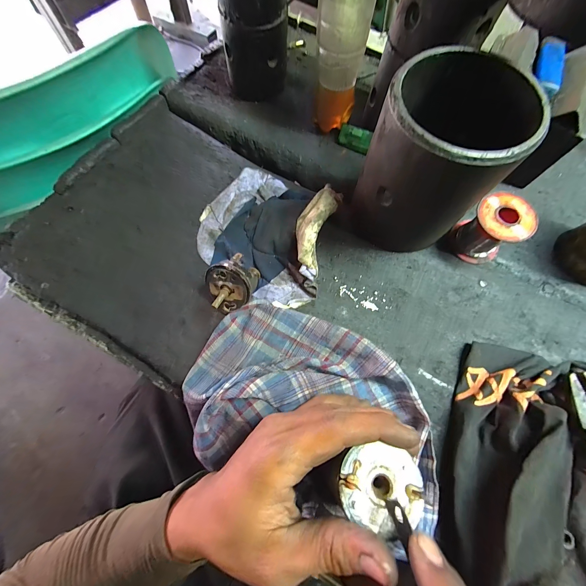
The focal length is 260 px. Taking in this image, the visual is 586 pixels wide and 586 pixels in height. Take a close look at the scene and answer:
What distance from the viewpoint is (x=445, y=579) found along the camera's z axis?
0.11m

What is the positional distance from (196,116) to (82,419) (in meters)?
1.14

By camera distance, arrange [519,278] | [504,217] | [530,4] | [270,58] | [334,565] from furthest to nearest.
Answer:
[270,58]
[519,278]
[504,217]
[530,4]
[334,565]

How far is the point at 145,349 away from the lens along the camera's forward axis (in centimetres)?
25.5

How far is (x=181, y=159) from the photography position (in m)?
0.34

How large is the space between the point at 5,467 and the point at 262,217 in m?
1.40

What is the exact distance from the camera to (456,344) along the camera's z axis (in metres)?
0.26

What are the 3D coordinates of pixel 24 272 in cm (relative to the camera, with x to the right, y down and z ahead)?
(-27.3, -2.1, 26.5)

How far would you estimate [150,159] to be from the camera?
33.3 centimetres

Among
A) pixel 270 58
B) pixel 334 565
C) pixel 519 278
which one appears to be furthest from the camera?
pixel 270 58

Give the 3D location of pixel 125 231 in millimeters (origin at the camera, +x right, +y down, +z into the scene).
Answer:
(-198, -73, 307)

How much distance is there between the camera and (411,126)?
175mm

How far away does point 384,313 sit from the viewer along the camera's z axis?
0.904 ft

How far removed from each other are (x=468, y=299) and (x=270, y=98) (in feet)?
1.19

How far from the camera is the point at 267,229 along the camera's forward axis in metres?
0.28

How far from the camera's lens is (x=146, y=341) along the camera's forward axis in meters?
0.26

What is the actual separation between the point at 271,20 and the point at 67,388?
4.290 feet

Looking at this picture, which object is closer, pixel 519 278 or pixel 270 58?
pixel 519 278

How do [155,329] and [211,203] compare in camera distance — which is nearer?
[155,329]

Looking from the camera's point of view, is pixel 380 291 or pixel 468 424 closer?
pixel 468 424

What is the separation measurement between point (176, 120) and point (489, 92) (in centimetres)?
34.7

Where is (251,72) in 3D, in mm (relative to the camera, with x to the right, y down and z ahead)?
(-52, -277, 327)

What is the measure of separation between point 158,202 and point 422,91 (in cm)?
30.1
